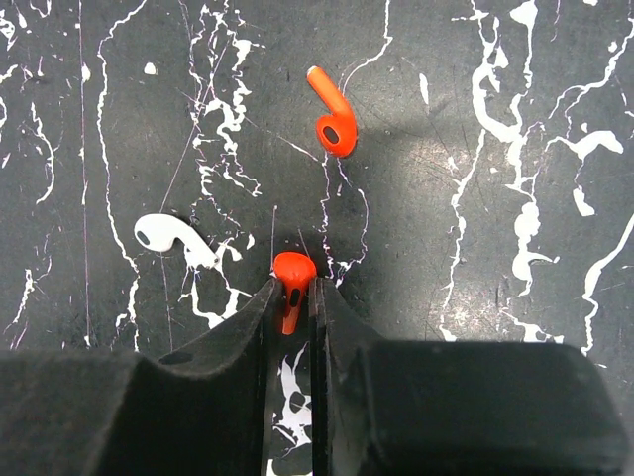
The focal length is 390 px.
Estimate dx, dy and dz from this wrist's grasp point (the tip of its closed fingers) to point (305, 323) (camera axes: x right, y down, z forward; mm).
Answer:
(3, 16, 8)

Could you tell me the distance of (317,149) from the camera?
0.475 feet

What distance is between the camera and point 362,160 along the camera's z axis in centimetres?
14.4

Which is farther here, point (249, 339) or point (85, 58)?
point (85, 58)

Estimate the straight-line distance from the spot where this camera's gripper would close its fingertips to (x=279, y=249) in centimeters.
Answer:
1.6

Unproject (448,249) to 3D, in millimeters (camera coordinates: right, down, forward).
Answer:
(49, 3, 146)

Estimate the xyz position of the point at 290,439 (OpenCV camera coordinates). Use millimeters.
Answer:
(-12, 86, 169)

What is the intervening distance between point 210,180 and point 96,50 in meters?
0.07

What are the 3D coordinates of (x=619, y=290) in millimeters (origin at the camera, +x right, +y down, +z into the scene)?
(110, 18, 141)

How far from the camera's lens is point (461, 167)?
0.14 metres

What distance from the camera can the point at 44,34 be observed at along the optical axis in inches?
5.88

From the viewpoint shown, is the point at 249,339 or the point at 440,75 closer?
the point at 249,339

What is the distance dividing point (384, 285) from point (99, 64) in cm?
13.9

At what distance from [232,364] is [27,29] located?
0.17 meters

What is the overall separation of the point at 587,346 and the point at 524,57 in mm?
108

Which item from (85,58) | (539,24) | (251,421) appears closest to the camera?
(251,421)

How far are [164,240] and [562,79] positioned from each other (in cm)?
15.3

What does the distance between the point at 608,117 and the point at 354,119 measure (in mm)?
86

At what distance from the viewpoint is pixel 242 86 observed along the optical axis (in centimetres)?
14.4

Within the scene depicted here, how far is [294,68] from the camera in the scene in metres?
0.14

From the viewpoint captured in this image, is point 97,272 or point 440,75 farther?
point 97,272

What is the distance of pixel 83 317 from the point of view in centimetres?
17.0

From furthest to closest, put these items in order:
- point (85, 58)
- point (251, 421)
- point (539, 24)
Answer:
point (85, 58)
point (539, 24)
point (251, 421)

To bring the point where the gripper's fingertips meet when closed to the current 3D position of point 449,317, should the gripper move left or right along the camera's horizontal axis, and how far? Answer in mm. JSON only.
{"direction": "right", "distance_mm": 59}

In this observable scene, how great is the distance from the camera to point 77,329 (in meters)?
0.17

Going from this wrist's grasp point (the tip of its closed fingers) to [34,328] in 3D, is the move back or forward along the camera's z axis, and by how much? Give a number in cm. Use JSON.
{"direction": "forward", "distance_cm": 2.5}

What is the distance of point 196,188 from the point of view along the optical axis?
153 millimetres
